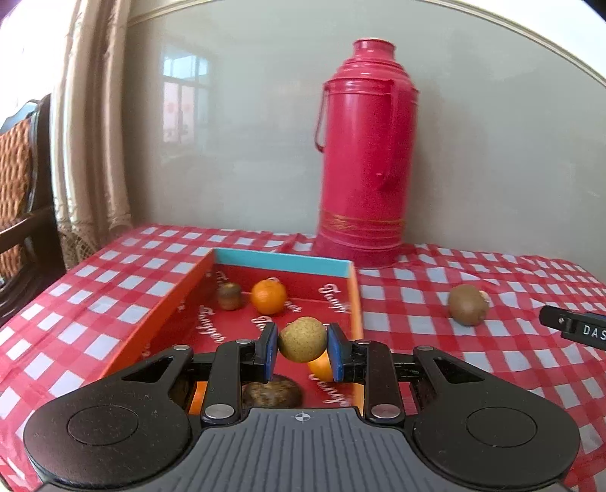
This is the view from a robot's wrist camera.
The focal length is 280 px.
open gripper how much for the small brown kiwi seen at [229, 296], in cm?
2.7 centimeters
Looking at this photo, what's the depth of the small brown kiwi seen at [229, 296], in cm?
30.1 centimeters
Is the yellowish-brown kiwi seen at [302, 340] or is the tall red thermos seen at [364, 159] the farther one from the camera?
The tall red thermos
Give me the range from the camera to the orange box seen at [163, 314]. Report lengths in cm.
21.8 centimeters
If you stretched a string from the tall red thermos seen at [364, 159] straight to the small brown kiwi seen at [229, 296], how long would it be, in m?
0.249 meters
